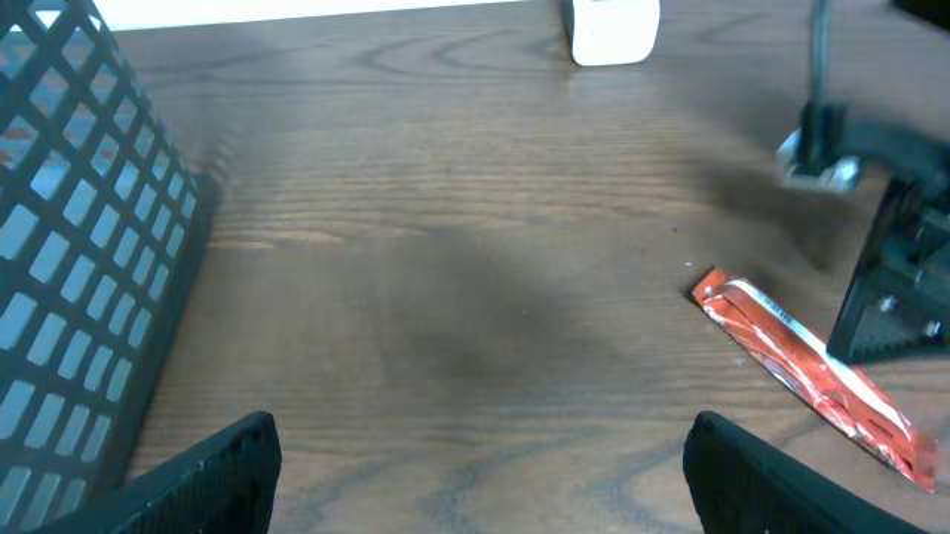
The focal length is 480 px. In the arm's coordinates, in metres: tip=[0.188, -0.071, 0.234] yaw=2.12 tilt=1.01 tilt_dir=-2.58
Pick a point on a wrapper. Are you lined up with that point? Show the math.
Wrapper: at (833, 386)
Where the gripper would land if it went straight down: (479, 524)
Gap right in the image ≈ 0.244 m
Gap up in the image ≈ 0.084 m
Image right, in the arm's axes = (cos(yaw), sin(yaw)) = (cos(2.12), sin(2.12)) = (-0.522, 0.853)
Image up, in the arm's axes = (-sin(yaw), cos(yaw)) = (-0.853, -0.522)
Move = gap right * image right + gap up * image up = 0.244 * (-0.522, 0.853) + 0.084 * (-0.853, -0.522) = (-0.199, 0.164) m
Target = tip + move = (0.188, -0.071) + (-0.199, 0.164) = (-0.011, 0.093) m
Distance to move = sqrt((-0.199)^2 + 0.164^2) = 0.258 m
Lined up (within 0.02 m)? 0.258 >= 0.02, so no
